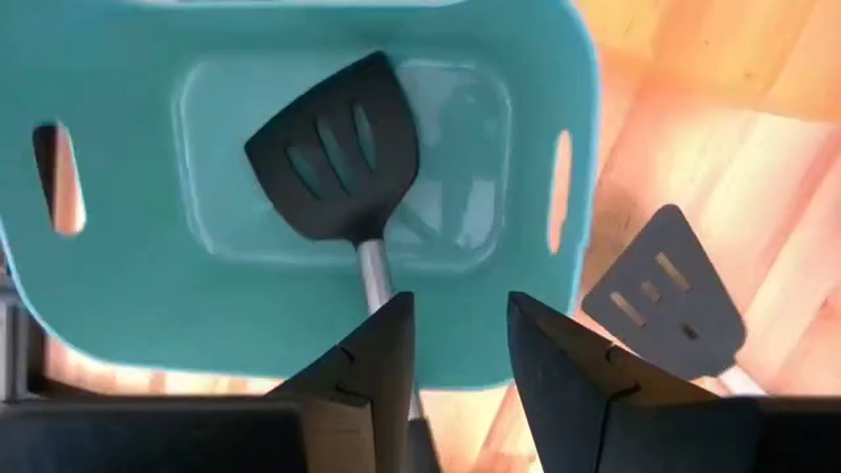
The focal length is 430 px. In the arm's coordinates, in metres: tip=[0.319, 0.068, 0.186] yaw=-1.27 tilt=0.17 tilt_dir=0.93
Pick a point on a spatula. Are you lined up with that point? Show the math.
Spatula: pixel (331, 151)
Spot straight below the gripper: (467, 209)
Gap right in the image ≈ -0.089 m
Gap up in the image ≈ 0.041 m
Image right, in the arm's axes = (cos(yaw), sin(yaw)) = (cos(-1.27), sin(-1.27)) = (0.296, -0.955)
Image up, in the arm's axes = (-sin(yaw), cos(yaw)) = (0.955, 0.296)
Move = gap right × image right + gap up × image up = -0.089 × (0.296, -0.955) + 0.041 × (0.955, 0.296) = (0.013, 0.097) m
Target = tip + move = (0.319, 0.068) + (0.013, 0.097) = (0.332, 0.165) m
Distance to move = √(0.013² + 0.097²) = 0.098 m
Lined up (within 0.02 m)? 0.098 ≥ 0.02, so no
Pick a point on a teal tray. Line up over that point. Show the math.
Teal tray: pixel (185, 287)
Spot straight below the gripper: (467, 209)
Gap right in the image ≈ -0.184 m
Gap up in the image ≈ -0.046 m
Image right, in the arm's axes = (cos(yaw), sin(yaw)) = (cos(-1.27), sin(-1.27)) = (0.296, -0.955)
Image up, in the arm's axes = (-sin(yaw), cos(yaw)) = (0.955, 0.296)
Move = gap right × image right + gap up × image up = -0.184 × (0.296, -0.955) + (-0.046) × (0.955, 0.296) = (-0.098, 0.162) m
Target = tip + move = (0.319, 0.068) + (-0.098, 0.162) = (0.221, 0.230) m
Distance to move = √((-0.098)² + 0.162²) = 0.189 m
Lined up before moving (within 0.02 m)? 0.189 ≥ 0.02, so no
